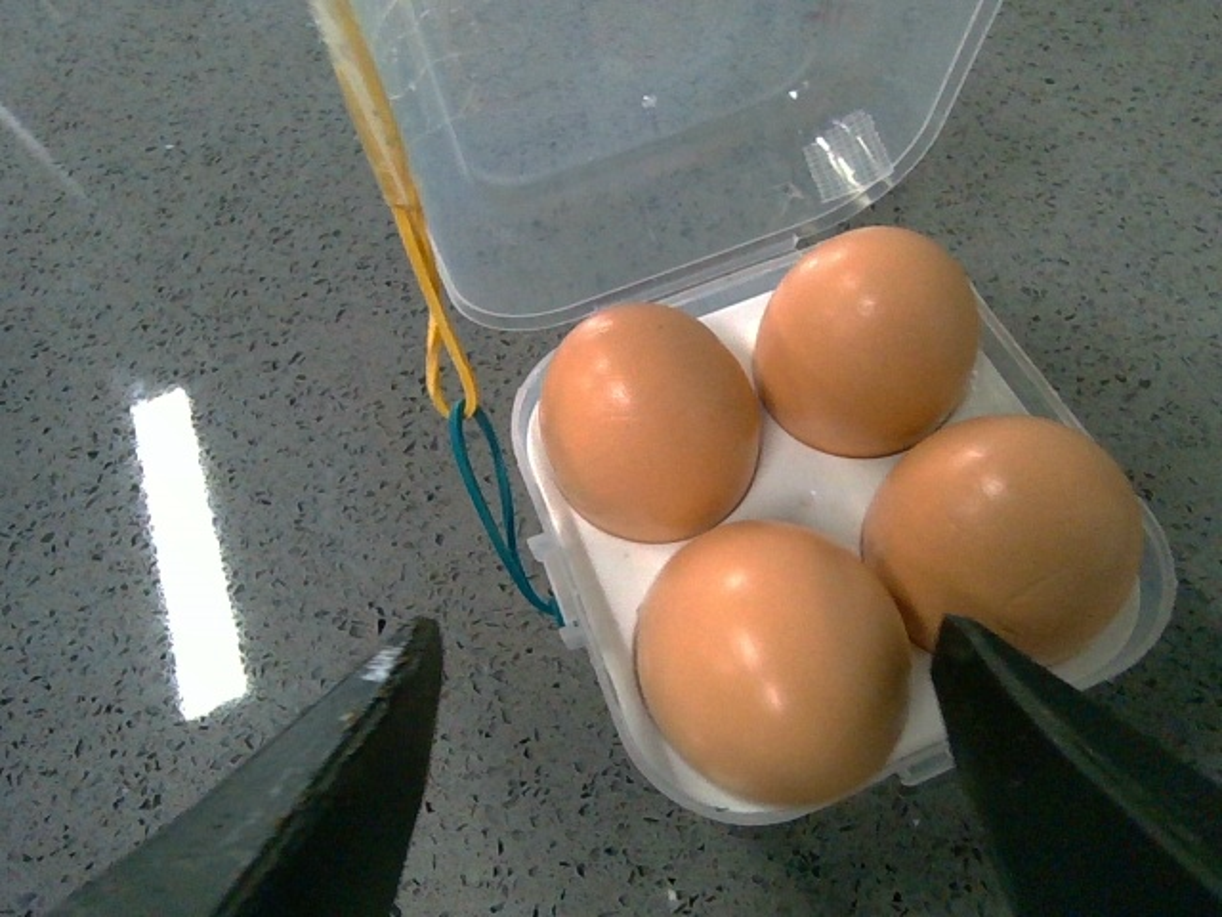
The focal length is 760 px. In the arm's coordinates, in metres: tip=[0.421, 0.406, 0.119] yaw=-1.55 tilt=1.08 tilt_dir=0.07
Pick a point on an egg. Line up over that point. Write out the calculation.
Egg: pixel (867, 342)
Where the gripper would land: (674, 671)
Offset right in the image ≈ 0.036 m
Offset up in the image ≈ 0.057 m
Image right, in the arm's axes = (cos(yaw), sin(yaw)) = (cos(-1.55), sin(-1.55)) = (0.021, -1.000)
Image up, in the arm's axes = (-sin(yaw), cos(yaw)) = (1.000, 0.021)
Move = offset right × image right + offset up × image up = 0.036 × (0.021, -1.000) + 0.057 × (1.000, 0.021) = (0.058, -0.035) m
New position = tip + move = (0.421, 0.406) + (0.058, -0.035) = (0.479, 0.371) m
Distance to move = √(0.058² + (-0.035)²) = 0.068 m
Already lined up (within 0.02 m)? 0.068 ≥ 0.02, so no
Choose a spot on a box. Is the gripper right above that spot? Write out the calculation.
Box: pixel (694, 205)
Where the gripper would land: (674, 671)
Offset right in the image ≈ 0.008 m
Offset up in the image ≈ 0.114 m
Image right, in the arm's axes = (cos(yaw), sin(yaw)) = (cos(-1.55), sin(-1.55)) = (0.021, -1.000)
Image up, in the arm's axes = (-sin(yaw), cos(yaw)) = (1.000, 0.021)
Move = offset right × image right + offset up × image up = 0.008 × (0.021, -1.000) + 0.114 × (1.000, 0.021) = (0.114, -0.006) m
New position = tip + move = (0.421, 0.406) + (0.114, -0.006) = (0.535, 0.400) m
Distance to move = √(0.114² + (-0.006)²) = 0.114 m
Lined up (within 0.02 m)? 0.114 ≥ 0.02, so no
